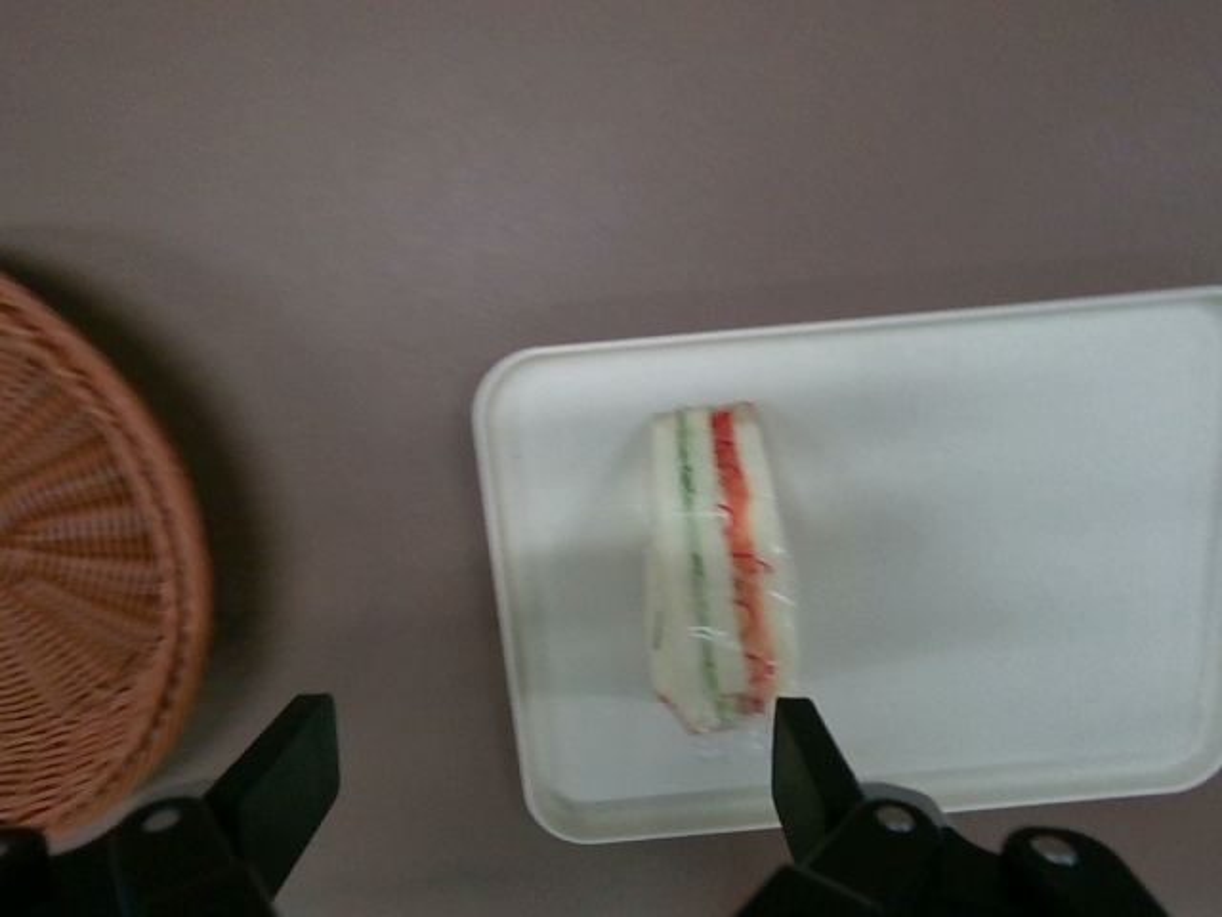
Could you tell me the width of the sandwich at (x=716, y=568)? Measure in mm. Close to 63 mm.
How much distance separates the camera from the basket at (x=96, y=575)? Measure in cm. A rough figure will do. The depth is 36 cm.
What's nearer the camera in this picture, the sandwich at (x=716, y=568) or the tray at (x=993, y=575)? That's the sandwich.
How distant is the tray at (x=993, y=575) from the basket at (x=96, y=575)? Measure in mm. ~447 mm
